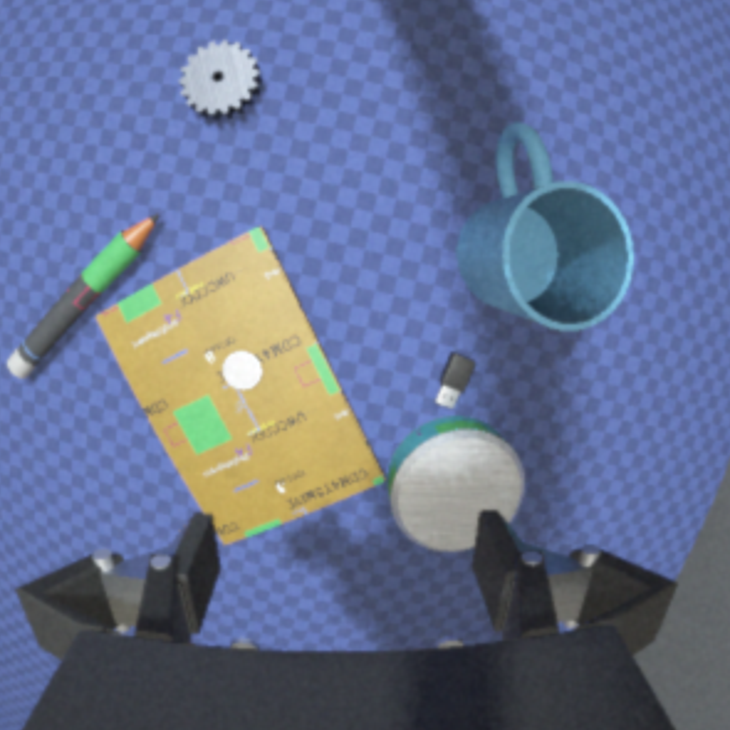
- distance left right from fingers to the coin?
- left: 61 millimeters
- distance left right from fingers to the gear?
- left: 79 millimeters
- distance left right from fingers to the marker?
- left: 163 millimeters
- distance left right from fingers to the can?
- right: 64 millimeters
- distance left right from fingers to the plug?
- right: 67 millimeters
